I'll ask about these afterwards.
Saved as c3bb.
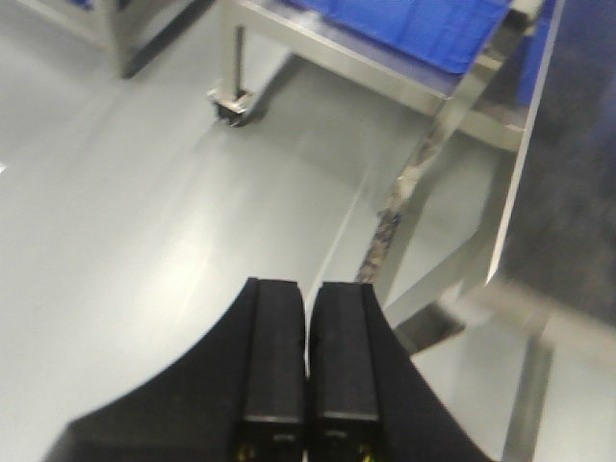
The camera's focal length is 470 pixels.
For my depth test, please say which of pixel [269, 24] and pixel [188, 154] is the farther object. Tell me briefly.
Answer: It would be pixel [188, 154].
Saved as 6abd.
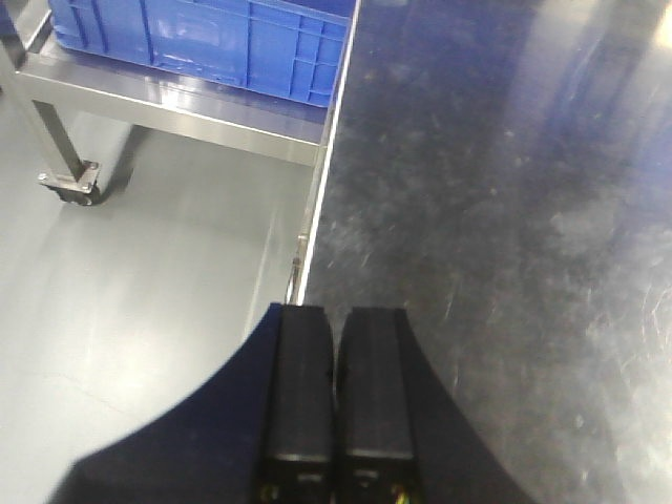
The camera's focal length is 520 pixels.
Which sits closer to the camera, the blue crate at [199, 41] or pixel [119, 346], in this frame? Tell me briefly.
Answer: the blue crate at [199, 41]
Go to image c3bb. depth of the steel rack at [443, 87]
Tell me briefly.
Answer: Roughly 88.3 cm from the viewpoint.
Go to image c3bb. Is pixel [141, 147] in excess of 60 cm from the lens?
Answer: Yes
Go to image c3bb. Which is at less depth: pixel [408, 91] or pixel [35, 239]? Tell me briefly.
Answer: Pixel [408, 91].
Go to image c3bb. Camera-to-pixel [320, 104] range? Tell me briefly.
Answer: About 110.9 cm.
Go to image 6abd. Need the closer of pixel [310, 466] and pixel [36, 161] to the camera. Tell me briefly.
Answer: Should be pixel [310, 466].
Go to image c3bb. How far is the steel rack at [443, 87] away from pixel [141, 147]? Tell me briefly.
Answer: ~70.5 cm
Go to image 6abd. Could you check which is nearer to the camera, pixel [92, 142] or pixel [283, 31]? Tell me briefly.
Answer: I'd say pixel [283, 31].
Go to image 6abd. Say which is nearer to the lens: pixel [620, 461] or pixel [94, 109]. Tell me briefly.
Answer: Pixel [620, 461] is closer.
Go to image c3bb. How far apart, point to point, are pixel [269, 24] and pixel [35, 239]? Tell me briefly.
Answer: About 66.5 cm.
